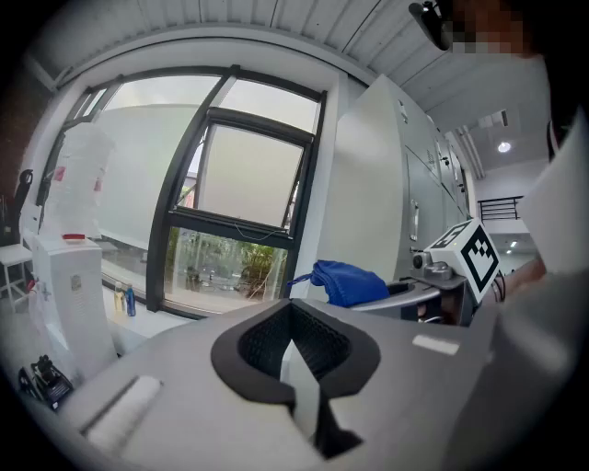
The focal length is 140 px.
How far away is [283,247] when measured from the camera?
0.948m

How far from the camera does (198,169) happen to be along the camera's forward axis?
3.119ft

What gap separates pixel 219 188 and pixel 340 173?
3.045 feet

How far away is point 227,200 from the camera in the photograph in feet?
3.501

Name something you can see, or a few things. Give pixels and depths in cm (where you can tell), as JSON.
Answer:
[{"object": "dark-framed window", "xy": [250, 176]}, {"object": "cloth", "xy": [350, 282], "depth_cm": 15.2}]

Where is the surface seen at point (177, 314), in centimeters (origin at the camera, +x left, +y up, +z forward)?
(82.1, -57.4, 74.0)

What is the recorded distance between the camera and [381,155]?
38.0cm

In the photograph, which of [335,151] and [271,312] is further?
[335,151]

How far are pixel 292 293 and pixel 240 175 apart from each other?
38.94 inches

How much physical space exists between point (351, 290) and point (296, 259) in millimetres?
803

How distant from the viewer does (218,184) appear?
102.1 centimetres

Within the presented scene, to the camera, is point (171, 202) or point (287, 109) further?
point (287, 109)

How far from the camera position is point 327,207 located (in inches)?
27.20

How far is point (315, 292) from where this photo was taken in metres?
0.626

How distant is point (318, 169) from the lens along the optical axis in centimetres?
91.1

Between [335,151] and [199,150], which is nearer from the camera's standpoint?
[335,151]

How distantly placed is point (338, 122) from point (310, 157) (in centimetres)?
32.7

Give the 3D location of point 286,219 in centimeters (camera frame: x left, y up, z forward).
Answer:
(5.0, 12.9, 121.5)
